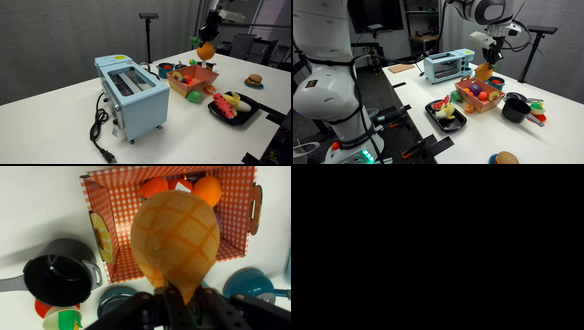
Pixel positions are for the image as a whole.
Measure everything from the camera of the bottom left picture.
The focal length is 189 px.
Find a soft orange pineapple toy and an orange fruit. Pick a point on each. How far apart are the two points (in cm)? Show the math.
Soft orange pineapple toy: at (175, 233), depth ≈ 13.4 cm
Orange fruit: at (207, 191), depth ≈ 34.1 cm
Difference in the image plane ≈ 14.0 cm
Depth difference = 34.1 − 13.4 = 20.7 cm
Total distance = √(difference in the image plane² + depth difference²) = √(14.0² + 20.7²) = 25.0 cm
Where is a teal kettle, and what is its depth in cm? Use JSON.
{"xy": [248, 283], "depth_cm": 46.6}
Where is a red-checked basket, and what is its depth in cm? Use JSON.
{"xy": [127, 199], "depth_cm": 36.8}
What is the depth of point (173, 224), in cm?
13.5
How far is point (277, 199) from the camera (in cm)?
42.8
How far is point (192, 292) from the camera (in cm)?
13.8
